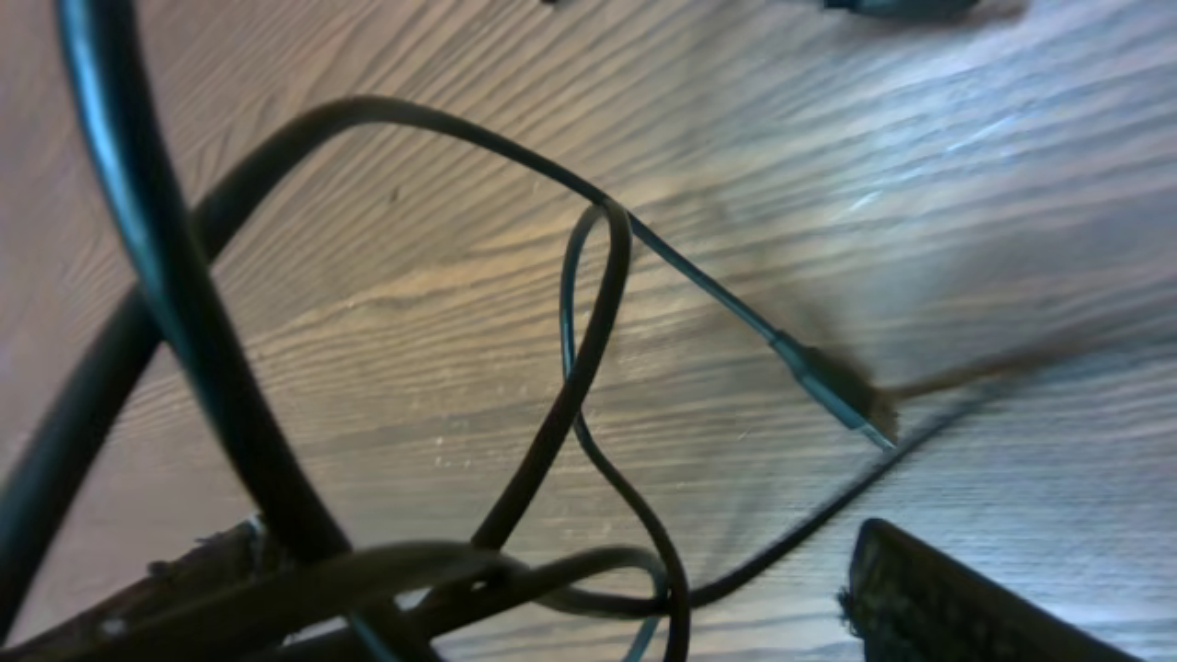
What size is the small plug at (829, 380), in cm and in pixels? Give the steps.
True size ≈ 4.9 cm
Opposite edges: (777, 336), (895, 436)
Size in the image = √((895 − 777)² + (436 − 336)²) = 155 px
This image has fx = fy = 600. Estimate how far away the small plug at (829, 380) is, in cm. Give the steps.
Depth = focal length × true size ÷ size in the image = 600 × 4.9 ÷ 155 = 19.0 cm
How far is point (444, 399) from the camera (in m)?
0.295
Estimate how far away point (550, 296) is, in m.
0.251
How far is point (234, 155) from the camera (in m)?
0.350
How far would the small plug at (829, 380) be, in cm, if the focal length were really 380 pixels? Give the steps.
Depth = focal length × true size ÷ size in the image = 380 × 4.9 ÷ 155 = 12.0 cm
